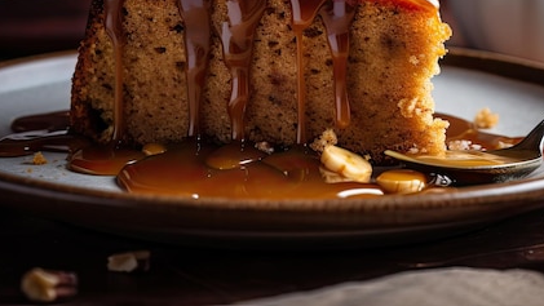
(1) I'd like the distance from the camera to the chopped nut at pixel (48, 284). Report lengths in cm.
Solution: about 39.2 cm
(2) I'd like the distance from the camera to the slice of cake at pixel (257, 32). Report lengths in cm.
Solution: about 47.8 cm
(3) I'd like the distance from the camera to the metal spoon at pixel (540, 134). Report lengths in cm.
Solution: about 47.4 cm
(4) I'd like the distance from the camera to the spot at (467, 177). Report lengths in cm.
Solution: about 44.8 cm
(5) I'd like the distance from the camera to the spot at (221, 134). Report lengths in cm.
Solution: about 48.7 cm
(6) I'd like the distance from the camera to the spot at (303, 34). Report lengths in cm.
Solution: about 47.3 cm
